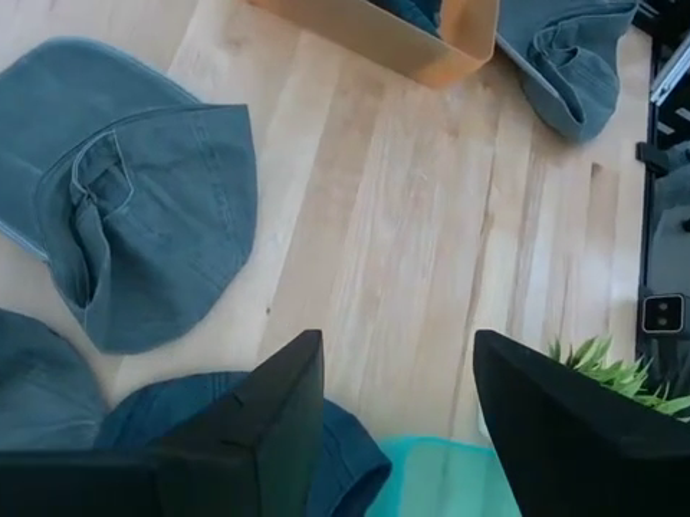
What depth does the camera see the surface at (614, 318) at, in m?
about 0.529 metres
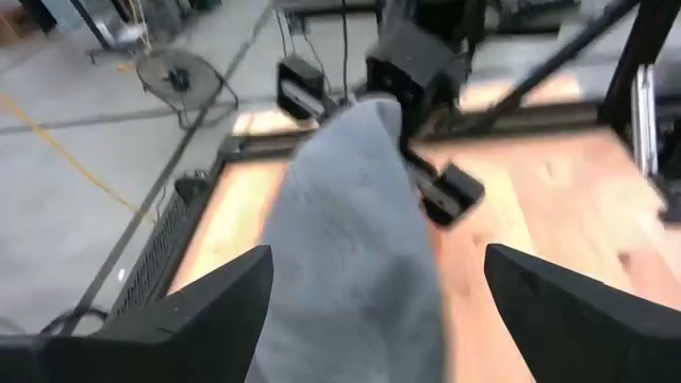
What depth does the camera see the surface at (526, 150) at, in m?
about 0.596 metres
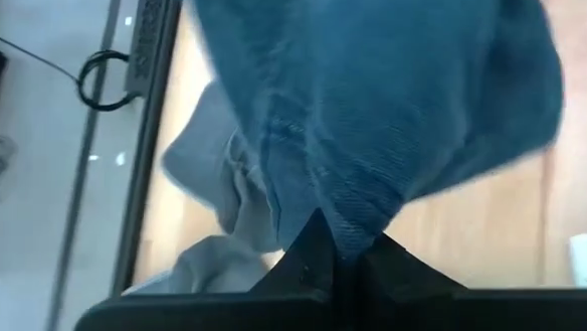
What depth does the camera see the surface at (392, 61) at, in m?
about 0.095 metres
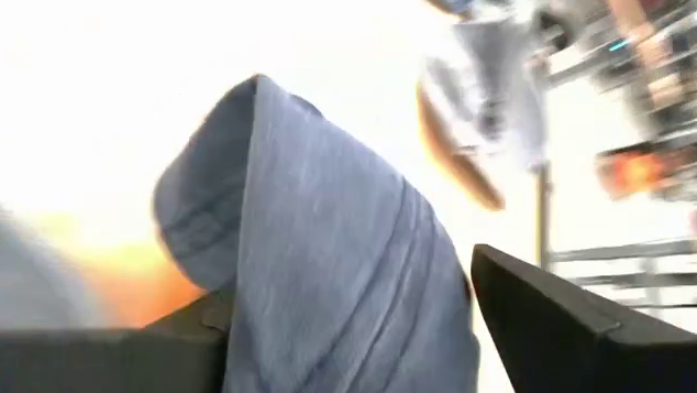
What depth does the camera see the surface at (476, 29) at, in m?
about 0.432 metres
